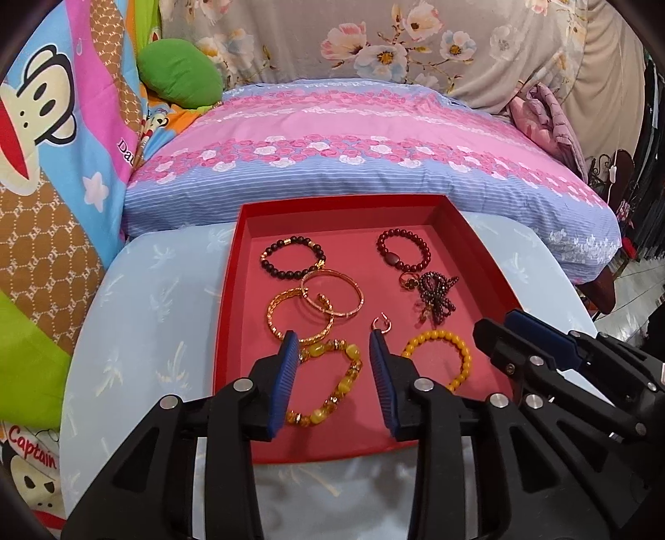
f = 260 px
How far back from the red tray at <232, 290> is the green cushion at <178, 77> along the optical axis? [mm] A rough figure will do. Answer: 275 mm
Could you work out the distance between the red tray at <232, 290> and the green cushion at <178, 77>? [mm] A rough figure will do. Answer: 738 mm
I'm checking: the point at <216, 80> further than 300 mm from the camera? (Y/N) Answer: Y
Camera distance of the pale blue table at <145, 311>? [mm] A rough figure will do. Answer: 221 mm
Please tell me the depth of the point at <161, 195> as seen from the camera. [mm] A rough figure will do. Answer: 320 mm
